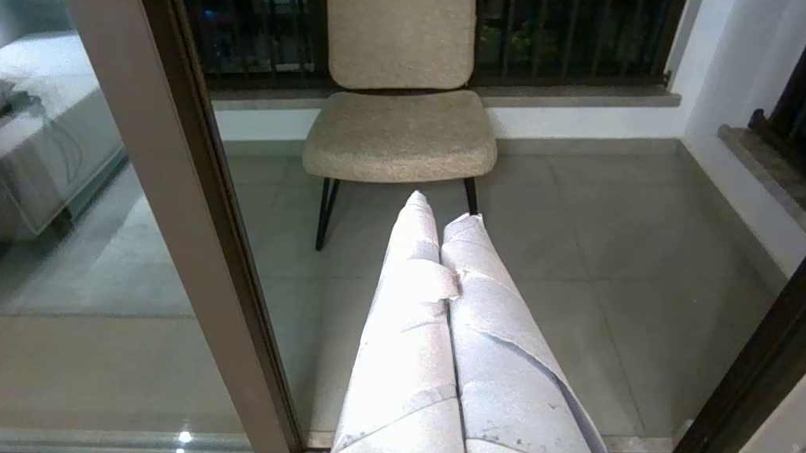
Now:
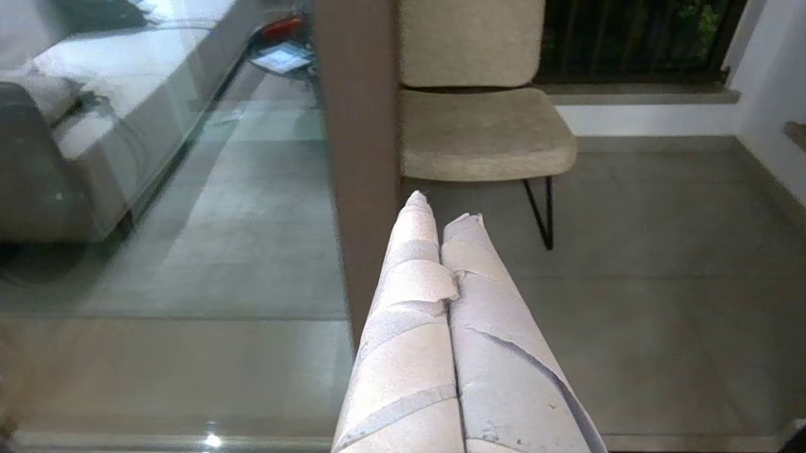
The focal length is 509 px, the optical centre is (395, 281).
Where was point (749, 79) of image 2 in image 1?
[689, 83]
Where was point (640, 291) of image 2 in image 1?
[563, 292]
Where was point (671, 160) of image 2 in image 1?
[613, 162]
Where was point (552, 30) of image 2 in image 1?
[493, 32]
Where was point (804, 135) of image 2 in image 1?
[735, 138]
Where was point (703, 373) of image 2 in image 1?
[613, 374]
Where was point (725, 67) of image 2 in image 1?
[666, 70]
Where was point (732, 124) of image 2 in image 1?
[674, 126]
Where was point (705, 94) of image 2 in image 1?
[646, 97]
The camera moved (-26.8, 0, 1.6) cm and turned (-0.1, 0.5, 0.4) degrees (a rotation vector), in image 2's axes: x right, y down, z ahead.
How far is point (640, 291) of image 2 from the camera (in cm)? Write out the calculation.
Same point in image 1: (563, 292)
Lens distortion: small
Corrected for the turn = (563, 292) rotated by (0.1, -0.5, -0.4) degrees = (558, 290)
Disparity in x = 558 - 640 = -82 px
Pixels from centre = 558 - 395 = 163 px
Depth = (focal length * move right - pixels from centre * move ahead) / disparity = (509 * (-26.8) - 163 * 1.6) / (-82) = (-13641.2 - 260.8) / (-82) = -13902 / (-82) = 169.5 cm
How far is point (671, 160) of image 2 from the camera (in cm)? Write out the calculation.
Same point in image 1: (613, 162)
Lens distortion: small
Corrected for the turn = (613, 162) rotated by (0.1, -0.5, -0.4) degrees = (607, 160)
Disparity in x = 607 - 671 = -64 px
Pixels from centre = 607 - 395 = 212 px
Depth = (focal length * move right - pixels from centre * move ahead) / disparity = (509 * (-26.8) - 212 * 1.6) / (-64) = (-13641.2 - 339.2) / (-64) = -13980.4 / (-64) = 218.4 cm
